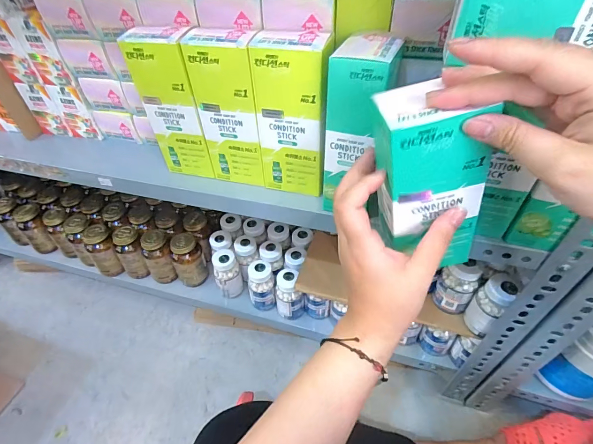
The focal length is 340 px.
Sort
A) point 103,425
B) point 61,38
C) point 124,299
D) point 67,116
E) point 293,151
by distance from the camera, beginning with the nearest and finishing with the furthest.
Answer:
1. point 293,151
2. point 61,38
3. point 67,116
4. point 103,425
5. point 124,299

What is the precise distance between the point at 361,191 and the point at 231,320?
591mm

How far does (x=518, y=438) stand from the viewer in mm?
540

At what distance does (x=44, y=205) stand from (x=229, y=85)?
0.646m

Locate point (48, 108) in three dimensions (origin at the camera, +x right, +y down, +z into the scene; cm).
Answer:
(-38.3, -17.5, 51.8)

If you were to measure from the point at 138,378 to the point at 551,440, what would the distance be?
0.722m

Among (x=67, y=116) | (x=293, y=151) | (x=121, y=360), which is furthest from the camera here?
(x=121, y=360)

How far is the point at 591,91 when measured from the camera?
0.567ft

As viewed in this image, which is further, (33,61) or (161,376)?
(161,376)

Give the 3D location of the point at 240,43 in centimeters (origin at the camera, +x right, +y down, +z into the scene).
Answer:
(-5.3, -16.7, 31.9)

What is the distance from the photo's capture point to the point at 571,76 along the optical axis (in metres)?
0.173

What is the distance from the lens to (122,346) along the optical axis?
0.739m

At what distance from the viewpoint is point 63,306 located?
815mm

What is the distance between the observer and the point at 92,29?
40.6 cm

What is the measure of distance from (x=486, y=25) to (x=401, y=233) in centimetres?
15.9

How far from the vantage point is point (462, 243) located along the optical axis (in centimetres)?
32.2

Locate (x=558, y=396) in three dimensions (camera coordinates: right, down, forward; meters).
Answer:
(0.395, 0.264, 0.532)

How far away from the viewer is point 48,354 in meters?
0.728

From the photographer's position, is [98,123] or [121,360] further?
[121,360]

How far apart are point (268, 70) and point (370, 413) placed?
61.2 centimetres

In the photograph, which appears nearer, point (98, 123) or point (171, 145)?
point (171, 145)

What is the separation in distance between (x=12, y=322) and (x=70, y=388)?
0.245 m

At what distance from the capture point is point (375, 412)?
64.0 cm
